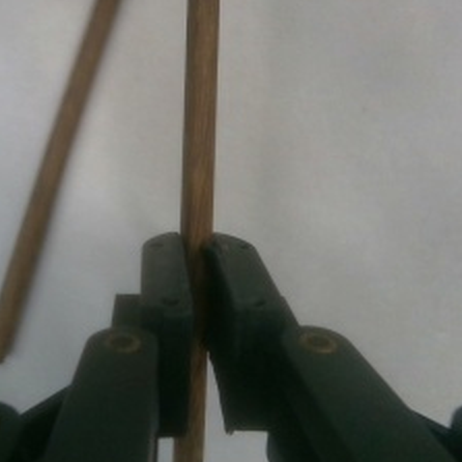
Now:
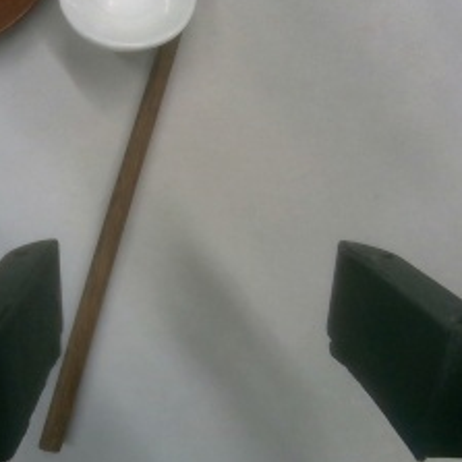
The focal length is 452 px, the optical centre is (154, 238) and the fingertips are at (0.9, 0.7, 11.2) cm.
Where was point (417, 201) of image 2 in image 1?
[409, 119]
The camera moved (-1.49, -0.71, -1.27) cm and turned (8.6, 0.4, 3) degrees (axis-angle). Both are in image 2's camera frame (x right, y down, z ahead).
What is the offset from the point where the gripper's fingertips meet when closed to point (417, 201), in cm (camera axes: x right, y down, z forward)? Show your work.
Match in image 1: (409, 119)
Lens distortion: small
With the camera's turn undone = (409, 119) rotated by (-8.6, -0.4, -3) degrees = (393, 177)
Shift in x = 393 - 417 = -24 px
Pixels from centre = 393 - 154 = 239 px
Depth = (focal length * move right - pixels from centre * move ahead) / shift = (452 * (-1.49) - 239 * (-1.27)) / (-24) = (-673.48 - (-303.53)) / (-24) = -369.95 / (-24) = 15.4 cm
Right of the camera = (x - centre x) * depth / focal length = (417 - 154) * 15.4 / 452 = 9.0 cm
Down from the camera = (y - centre y) * depth / focal length = (201 - 238) * 15.4 / 452 = -1.3 cm
Offset = (right, down, depth) - fingertips = (9.0, -1.3, 15.4) - (0.9, 0.7, 11.2) = (8.1, -2.0, 4.2) cm
Between the fingers? no
